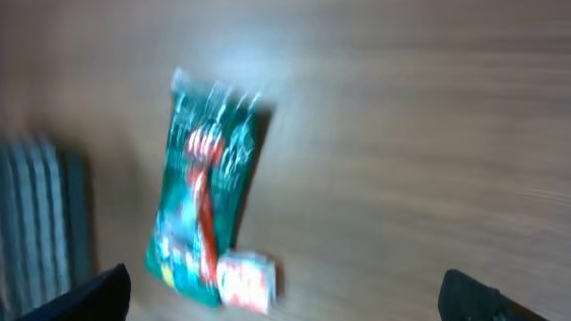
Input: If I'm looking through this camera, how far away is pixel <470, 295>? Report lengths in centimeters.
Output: Around 7.9 centimeters
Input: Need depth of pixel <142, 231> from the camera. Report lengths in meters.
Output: Around 0.509 meters
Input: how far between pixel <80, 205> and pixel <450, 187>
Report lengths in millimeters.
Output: Around 575 millimeters
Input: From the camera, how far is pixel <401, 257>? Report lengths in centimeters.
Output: Around 33.4 centimeters
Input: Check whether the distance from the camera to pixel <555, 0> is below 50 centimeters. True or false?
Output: True
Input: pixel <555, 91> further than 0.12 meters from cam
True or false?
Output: True
